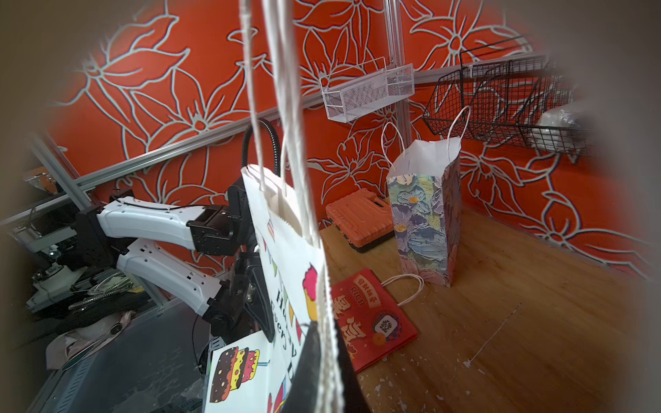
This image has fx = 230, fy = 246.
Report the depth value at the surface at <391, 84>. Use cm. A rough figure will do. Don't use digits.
Sixty-eight centimetres
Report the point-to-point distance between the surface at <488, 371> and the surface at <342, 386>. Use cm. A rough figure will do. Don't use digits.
Forty-eight centimetres
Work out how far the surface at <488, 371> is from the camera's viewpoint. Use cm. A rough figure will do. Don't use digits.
Thirty-nine centimetres
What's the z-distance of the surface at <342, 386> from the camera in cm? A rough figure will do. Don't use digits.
Six centimetres
